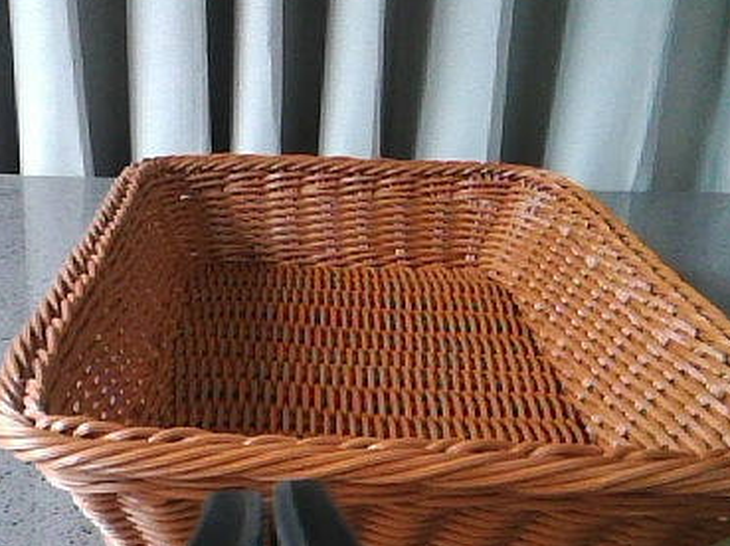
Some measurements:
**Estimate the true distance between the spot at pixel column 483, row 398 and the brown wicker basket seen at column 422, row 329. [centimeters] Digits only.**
7.3

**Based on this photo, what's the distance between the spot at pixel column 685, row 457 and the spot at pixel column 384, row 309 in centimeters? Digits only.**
25.1

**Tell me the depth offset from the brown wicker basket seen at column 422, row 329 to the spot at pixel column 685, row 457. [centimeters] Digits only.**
-21.8

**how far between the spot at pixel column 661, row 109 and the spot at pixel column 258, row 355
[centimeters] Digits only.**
46.5

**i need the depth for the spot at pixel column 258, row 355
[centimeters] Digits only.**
43.8

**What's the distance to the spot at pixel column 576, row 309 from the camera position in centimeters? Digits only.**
44.8

